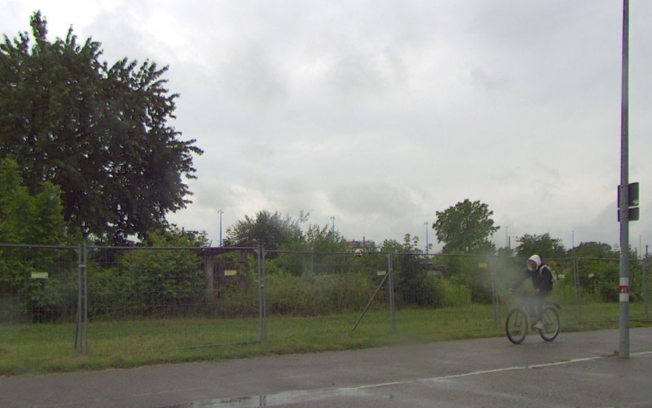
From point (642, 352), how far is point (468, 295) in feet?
57.4

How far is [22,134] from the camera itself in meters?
23.9

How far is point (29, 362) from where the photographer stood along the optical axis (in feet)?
26.7

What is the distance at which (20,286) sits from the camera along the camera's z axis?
15.7 meters

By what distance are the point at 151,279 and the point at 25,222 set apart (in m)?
4.03

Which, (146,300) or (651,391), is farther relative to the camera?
(146,300)

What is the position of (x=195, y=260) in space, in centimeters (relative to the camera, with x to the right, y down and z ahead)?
(-461, 188, 2054)

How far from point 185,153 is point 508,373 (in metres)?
21.3

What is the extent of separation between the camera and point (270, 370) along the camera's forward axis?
334 inches

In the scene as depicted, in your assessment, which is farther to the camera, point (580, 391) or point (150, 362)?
point (150, 362)

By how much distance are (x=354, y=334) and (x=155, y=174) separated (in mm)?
20306

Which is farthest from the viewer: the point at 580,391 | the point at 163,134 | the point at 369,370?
the point at 163,134

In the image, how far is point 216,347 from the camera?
32.9ft

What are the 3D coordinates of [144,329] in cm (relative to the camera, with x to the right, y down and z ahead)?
(-422, 279, 1331)

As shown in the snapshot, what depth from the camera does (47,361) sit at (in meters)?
8.30

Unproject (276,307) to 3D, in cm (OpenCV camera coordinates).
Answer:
(-170, 338, 2017)

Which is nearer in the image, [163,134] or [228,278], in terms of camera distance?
[228,278]

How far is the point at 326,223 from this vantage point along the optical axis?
95.0 feet

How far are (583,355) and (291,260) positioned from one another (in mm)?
18966

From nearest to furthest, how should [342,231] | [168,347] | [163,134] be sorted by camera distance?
[168,347] → [163,134] → [342,231]

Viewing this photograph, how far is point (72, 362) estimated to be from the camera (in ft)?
27.7

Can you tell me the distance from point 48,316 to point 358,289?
11.3 meters

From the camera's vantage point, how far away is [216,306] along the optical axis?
18797mm
